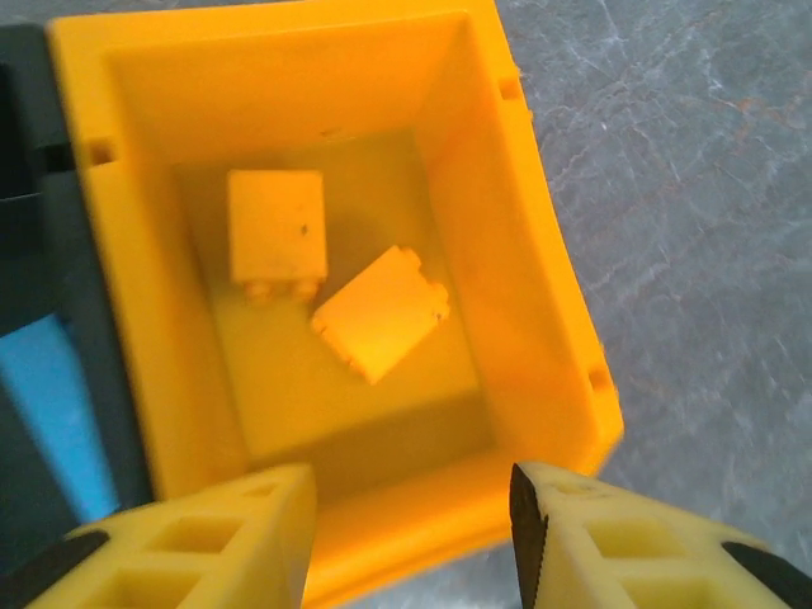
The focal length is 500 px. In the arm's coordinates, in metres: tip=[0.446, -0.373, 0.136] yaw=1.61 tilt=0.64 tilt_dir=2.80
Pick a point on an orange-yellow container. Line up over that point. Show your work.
Orange-yellow container: at (546, 254)
Going straight down, the gripper lands at: (338, 429)
Error right in the image ≈ 0.053 m
Error up in the image ≈ 0.056 m
Image right, in the arm's axes = (cos(yaw), sin(yaw)) = (cos(1.61), sin(1.61)) = (-0.039, 0.999)
Image up, in the arm's axes = (-sin(yaw), cos(yaw)) = (-0.999, -0.039)
Move = error right × image right + error up × image up = 0.053 × (-0.039, 0.999) + 0.056 × (-0.999, -0.039) = (-0.058, 0.051) m
Target = tip + move = (0.446, -0.373) + (-0.058, 0.051) = (0.388, -0.322) m
Distance to move = √((-0.058)² + 0.051²) = 0.077 m
Lined up to begin with (within 0.02 m)? 0.077 ≥ 0.02, so no
